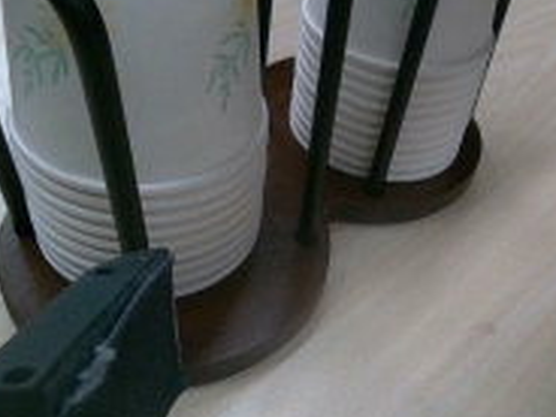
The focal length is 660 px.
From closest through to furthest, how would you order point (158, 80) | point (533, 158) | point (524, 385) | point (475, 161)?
point (158, 80) < point (524, 385) < point (475, 161) < point (533, 158)

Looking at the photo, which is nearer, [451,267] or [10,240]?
[10,240]

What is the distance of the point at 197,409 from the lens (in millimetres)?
191

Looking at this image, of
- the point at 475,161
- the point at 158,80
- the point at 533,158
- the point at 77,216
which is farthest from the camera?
the point at 533,158

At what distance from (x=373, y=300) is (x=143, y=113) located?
0.106 m

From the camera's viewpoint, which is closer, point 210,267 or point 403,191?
point 210,267

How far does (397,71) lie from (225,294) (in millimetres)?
93

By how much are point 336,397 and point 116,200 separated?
0.309 ft

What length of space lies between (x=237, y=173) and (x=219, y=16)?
47 millimetres

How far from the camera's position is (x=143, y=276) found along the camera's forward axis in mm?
84

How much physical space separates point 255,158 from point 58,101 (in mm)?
56

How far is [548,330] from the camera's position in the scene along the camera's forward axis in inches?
8.71

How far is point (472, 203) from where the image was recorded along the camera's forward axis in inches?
10.49

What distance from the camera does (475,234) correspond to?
0.253 meters

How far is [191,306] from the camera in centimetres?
20.4

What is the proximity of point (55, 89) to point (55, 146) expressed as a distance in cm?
1.7

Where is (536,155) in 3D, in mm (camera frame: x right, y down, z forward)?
(121, -25, 295)

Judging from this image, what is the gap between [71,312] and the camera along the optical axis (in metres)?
0.075

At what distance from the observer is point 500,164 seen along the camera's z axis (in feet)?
0.942

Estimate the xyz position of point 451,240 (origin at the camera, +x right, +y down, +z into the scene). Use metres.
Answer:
(0.068, 0.012, 0.250)

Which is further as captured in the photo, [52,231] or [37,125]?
[52,231]

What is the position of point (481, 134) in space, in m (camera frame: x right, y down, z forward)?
(0.097, -0.035, 0.302)

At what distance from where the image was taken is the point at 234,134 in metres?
0.179
